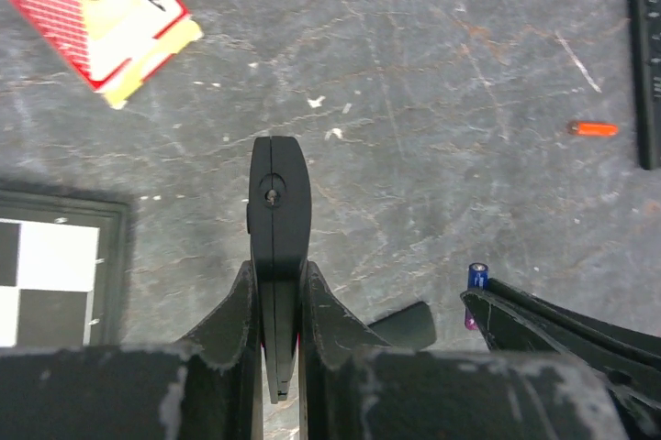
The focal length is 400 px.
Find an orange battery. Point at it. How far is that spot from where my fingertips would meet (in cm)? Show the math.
Where the fingertips would meet: at (283, 271), depth ≈ 14.9 cm
Orange battery: at (594, 127), depth ≈ 32.5 cm
Forward = object depth - fingertip depth = 32.5 - 14.9 = 17.6 cm
Right of the fingertips ≈ 25.5 cm
Down from the fingertips ≈ -9.6 cm
Distance = √(forward² + right² + down²) = √(17.6² + 25.5² + (-9.6)²) = 32.4 cm
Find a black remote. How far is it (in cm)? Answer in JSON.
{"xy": [278, 183], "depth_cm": 10.6}
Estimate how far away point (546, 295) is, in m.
0.351
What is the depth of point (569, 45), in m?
0.312
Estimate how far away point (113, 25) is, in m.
0.200
